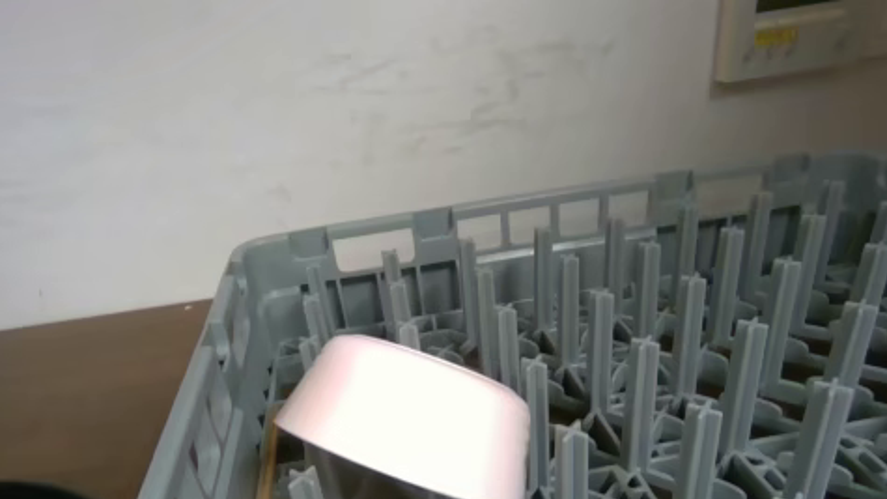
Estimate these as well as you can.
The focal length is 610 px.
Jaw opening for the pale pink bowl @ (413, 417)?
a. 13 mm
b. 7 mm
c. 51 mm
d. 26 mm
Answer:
c
